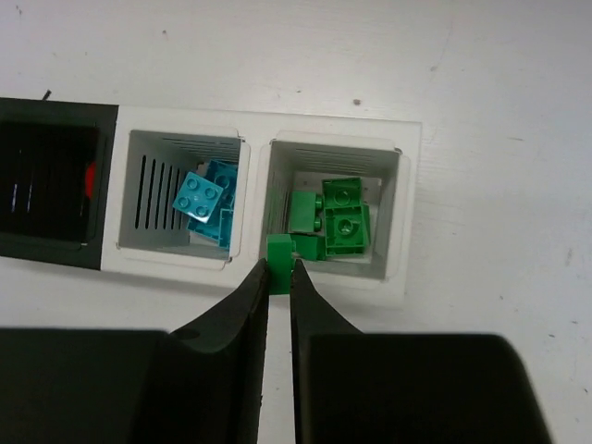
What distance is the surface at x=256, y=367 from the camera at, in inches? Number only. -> 4.3
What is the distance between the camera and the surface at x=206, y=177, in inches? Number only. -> 11.9
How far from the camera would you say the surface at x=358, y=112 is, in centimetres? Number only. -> 33.5
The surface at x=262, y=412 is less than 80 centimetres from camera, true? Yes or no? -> yes
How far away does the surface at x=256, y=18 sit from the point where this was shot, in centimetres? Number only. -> 34.9
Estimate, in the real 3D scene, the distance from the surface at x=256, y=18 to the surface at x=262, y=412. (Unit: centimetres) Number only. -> 38.0
